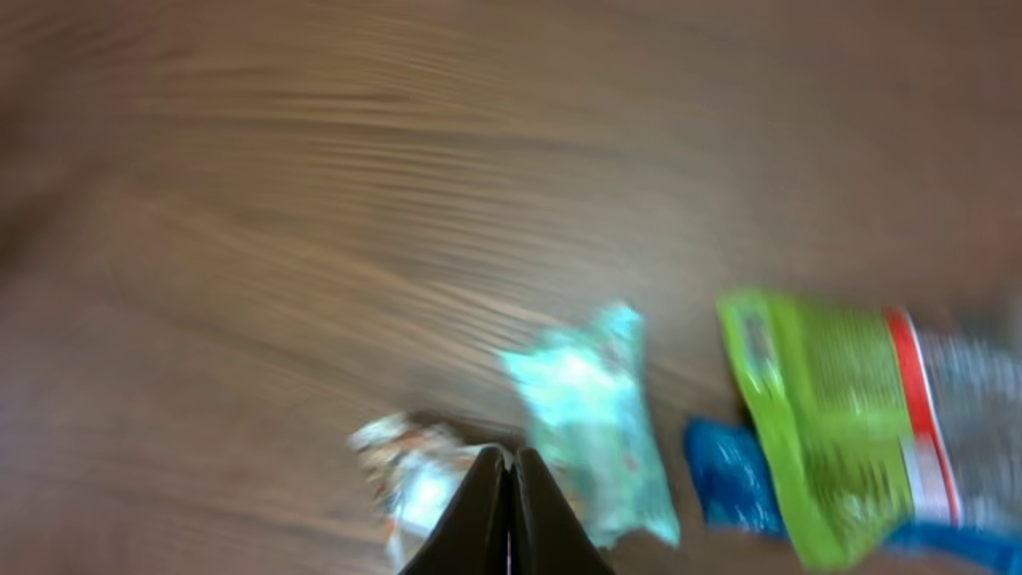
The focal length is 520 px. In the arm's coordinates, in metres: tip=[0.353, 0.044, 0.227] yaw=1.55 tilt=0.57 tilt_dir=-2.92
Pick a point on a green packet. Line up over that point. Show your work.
Green packet: pixel (827, 364)
Where the gripper would land: (561, 389)
Offset right in the picture ≈ 0.140 m
Offset up in the picture ≈ 0.016 m
Picture right, in the arm's axes = (cos(yaw), sin(yaw)) = (cos(1.55), sin(1.55)) = (0.021, 1.000)
Picture up, in the arm's axes = (-sin(yaw), cos(yaw)) = (-1.000, 0.021)
Move = offset right * picture right + offset up * picture up = 0.140 * (0.021, 1.000) + 0.016 * (-1.000, 0.021) = (-0.013, 0.140) m
New position = tip + move = (0.353, 0.044) + (-0.013, 0.140) = (0.340, 0.184) m
Distance to move = sqrt((-0.013)^2 + 0.140^2) = 0.141 m
Lined up already (within 0.02 m)? 0.141 >= 0.02, so no
